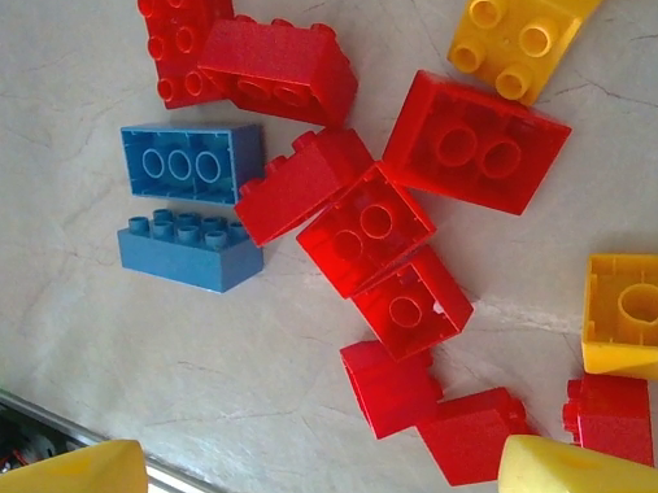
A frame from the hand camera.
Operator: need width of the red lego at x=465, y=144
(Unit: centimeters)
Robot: 3.3 cm
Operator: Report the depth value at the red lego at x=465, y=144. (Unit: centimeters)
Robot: 15.9 cm
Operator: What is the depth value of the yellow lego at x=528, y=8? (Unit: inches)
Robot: 5.4 in
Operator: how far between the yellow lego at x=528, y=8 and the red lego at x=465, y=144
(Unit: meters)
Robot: 0.040 m
